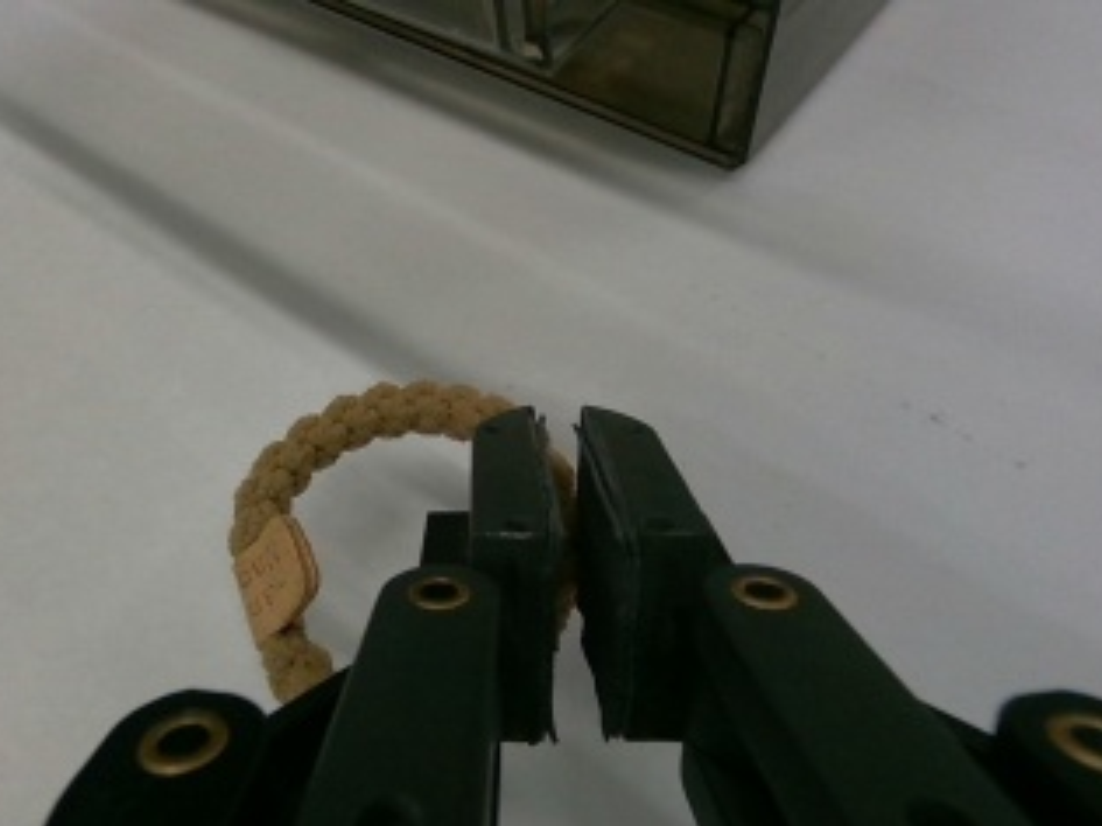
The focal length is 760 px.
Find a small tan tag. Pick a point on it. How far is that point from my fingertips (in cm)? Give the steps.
Where the fingertips would meet: pixel (551, 478), depth ≈ 11.2 cm
Small tan tag: pixel (274, 565), depth ≈ 9.7 cm
Ahead = object depth − fingertip depth = 9.7 − 11.2 = -1.5 cm
Right of the fingertips ≈ -3.7 cm
Down from the fingertips ≈ 1.0 cm
Straight-line distance = √(ahead² + right² + down²) = √((-1.5)² + (-3.7)² + 1.0²) = 4.1 cm
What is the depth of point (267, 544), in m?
0.099
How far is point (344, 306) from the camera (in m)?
0.167
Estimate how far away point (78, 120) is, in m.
0.214
